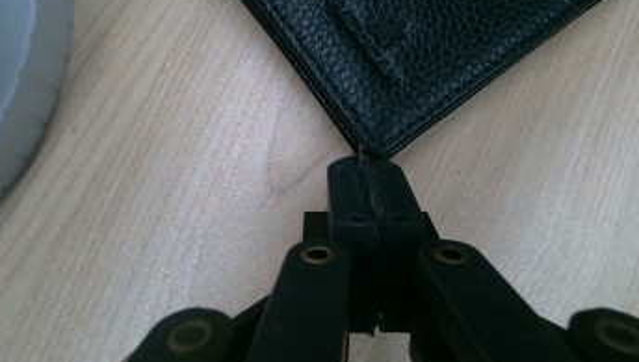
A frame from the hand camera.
Tell me the distance from the viewpoint to the point at 233,277.
Estimated at 11.1 cm.
If I'm looking through this camera, how far away is the point at 246,264?
About 11.2 cm from the camera.
Checking: how far is the point at 246,264 from the black leather wallet at 446,19?
Straight line: 8.8 cm.
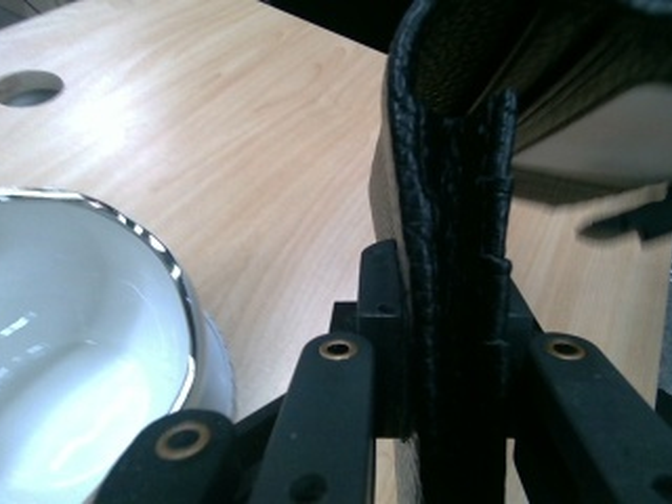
Tell me the distance from the viewpoint to the white bowl at 47,324.
Estimated at 23.5 cm.
If I'm looking through this camera, how far away is the point at 622,408?
About 5.5 cm from the camera.
Checking: how far is the point at 166,301 from the white bowl at 47,324?
Straight line: 7.4 cm.
